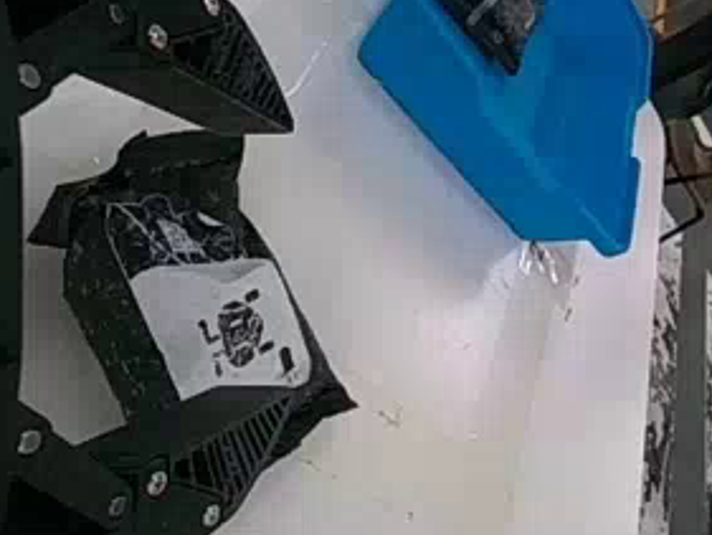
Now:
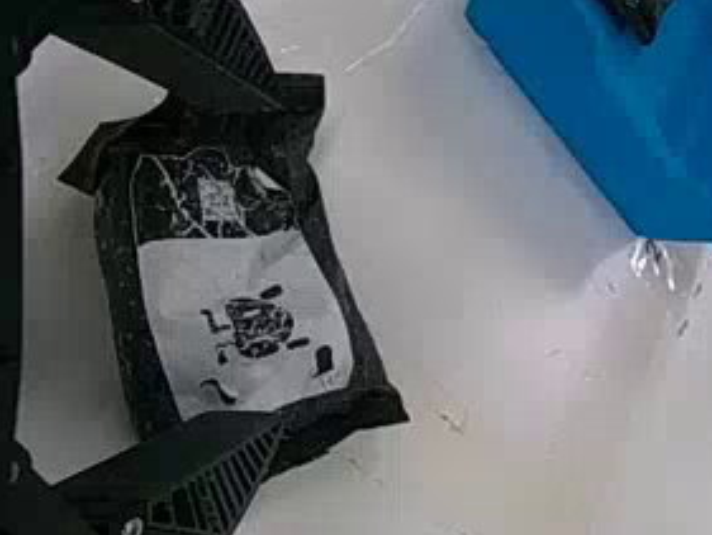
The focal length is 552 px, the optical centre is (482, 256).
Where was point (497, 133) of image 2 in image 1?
[396, 160]
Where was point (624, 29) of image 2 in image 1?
[492, 62]
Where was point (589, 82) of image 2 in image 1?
[472, 113]
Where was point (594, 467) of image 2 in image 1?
[509, 440]
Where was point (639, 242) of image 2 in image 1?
[524, 245]
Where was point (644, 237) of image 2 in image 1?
[528, 240]
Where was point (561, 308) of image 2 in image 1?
[466, 307]
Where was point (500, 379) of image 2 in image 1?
[423, 374]
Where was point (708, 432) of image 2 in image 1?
[597, 399]
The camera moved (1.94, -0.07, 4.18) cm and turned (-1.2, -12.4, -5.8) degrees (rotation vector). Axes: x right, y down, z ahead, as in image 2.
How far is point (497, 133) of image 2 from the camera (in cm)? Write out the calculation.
Same point in image 1: (396, 160)
Lens distortion: small
Corrected for the turn = (396, 160) rotated by (1.2, 12.4, 5.8) degrees = (527, 147)
Parallax in x = 527 − 497 = 30 px
Pixels from centre = 527 − 482 = 45 px
Depth = (focal length × move right − pixels from centre × move ahead) / parallax = (552 × 1.94 − 45 × 4.18) / 30 = (1070.88 − 188.1) / 30 = 882.78 / 30 = 29.4 cm
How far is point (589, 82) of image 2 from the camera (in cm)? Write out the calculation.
Same point in image 1: (472, 113)
Lens distortion: small
Corrected for the turn = (472, 113) rotated by (1.2, 12.4, 5.8) degrees = (609, 103)
Parallax in y = 103 − 82 = 21 px
Pixels from centre = 103 − 256 = -153 px
Depth = (focal length × move down − pixels from centre × move ahead) / parallax = (552 × (-0.07) − (-153) × 4.18) / 21 = (-38.64 − (-639.54)) / 21 = 600.9 / 21 = 28.6 cm
